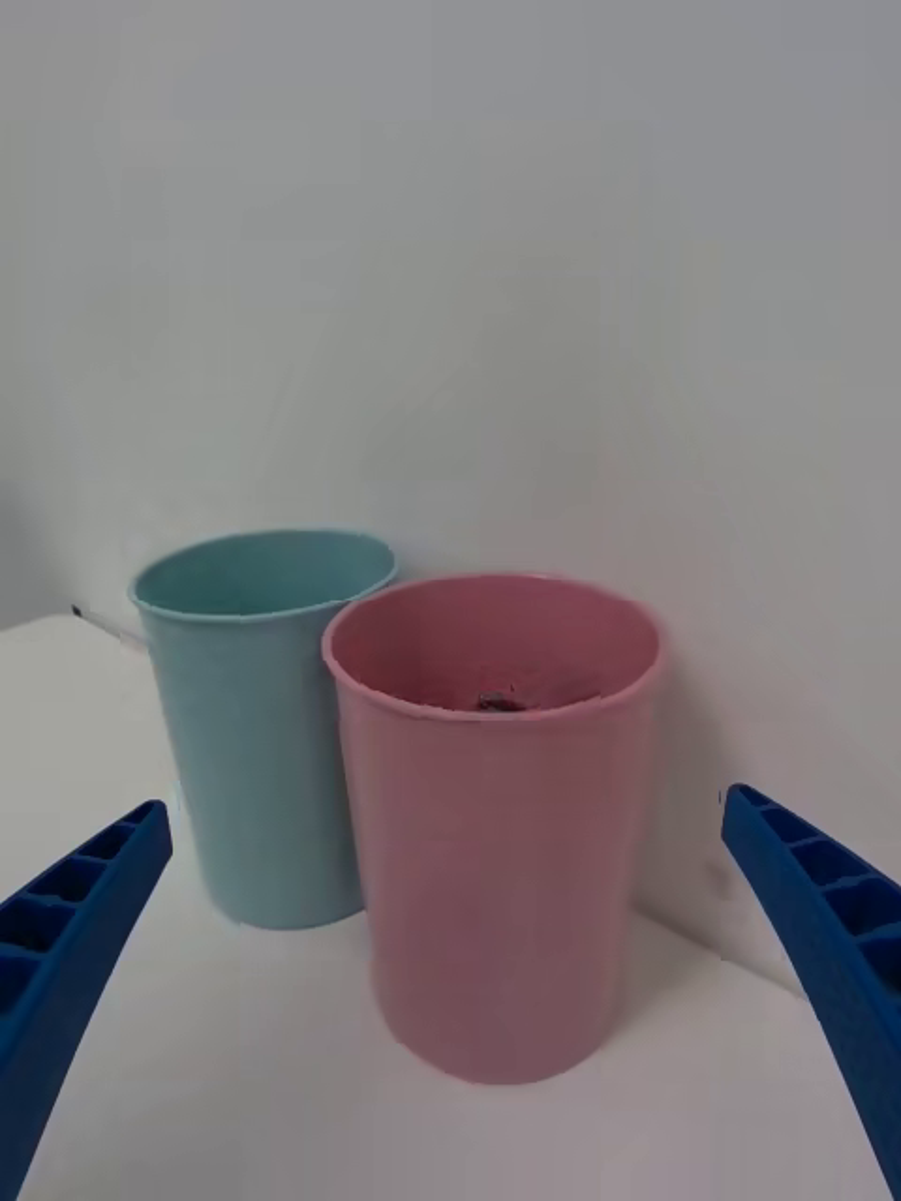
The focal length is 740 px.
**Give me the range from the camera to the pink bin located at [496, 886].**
Roughly 12.7 inches.

